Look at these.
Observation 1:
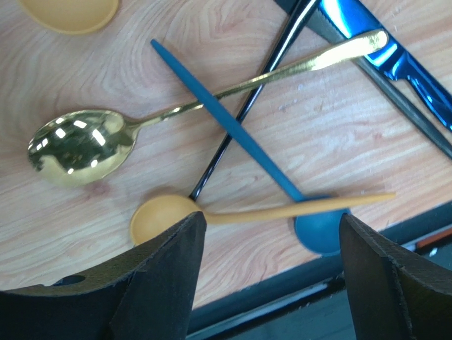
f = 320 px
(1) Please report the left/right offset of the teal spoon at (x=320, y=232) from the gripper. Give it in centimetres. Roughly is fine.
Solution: right by 3
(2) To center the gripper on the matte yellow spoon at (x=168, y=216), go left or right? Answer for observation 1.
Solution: left
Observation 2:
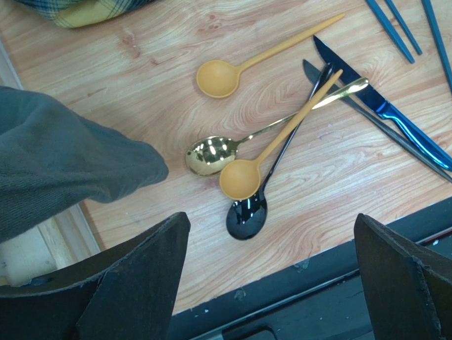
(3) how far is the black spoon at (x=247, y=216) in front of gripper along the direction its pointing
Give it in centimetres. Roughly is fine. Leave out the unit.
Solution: 10
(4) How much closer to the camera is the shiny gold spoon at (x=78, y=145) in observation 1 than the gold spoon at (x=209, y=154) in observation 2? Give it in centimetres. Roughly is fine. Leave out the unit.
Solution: 15
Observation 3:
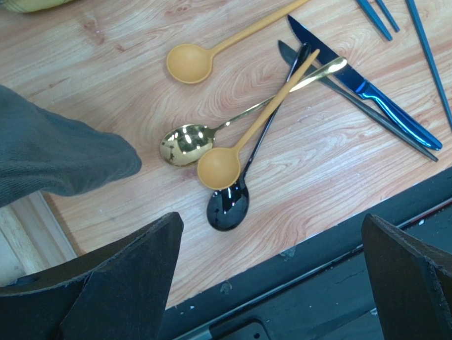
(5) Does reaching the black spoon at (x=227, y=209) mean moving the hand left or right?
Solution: left
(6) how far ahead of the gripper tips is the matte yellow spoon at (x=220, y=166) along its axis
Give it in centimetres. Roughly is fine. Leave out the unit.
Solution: 14
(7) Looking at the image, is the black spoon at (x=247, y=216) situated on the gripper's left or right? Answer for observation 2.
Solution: left
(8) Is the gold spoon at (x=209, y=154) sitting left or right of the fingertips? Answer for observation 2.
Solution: left
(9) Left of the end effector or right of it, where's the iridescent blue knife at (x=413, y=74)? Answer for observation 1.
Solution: right
